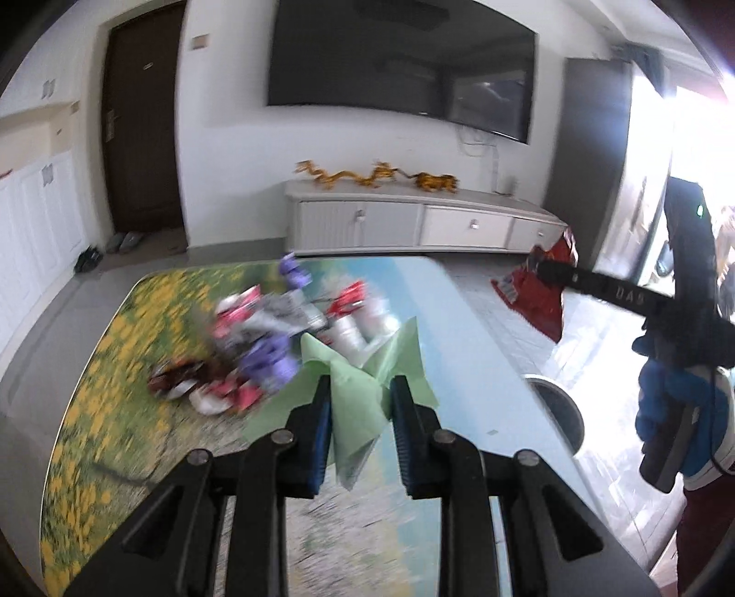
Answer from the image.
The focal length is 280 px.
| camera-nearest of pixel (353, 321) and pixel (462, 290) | Pixel (353, 321). |
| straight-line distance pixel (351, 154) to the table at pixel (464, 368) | 1321 mm. |
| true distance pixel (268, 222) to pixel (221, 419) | 1376 mm. |
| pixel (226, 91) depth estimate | 939 mm. |
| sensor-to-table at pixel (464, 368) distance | 313 mm. |
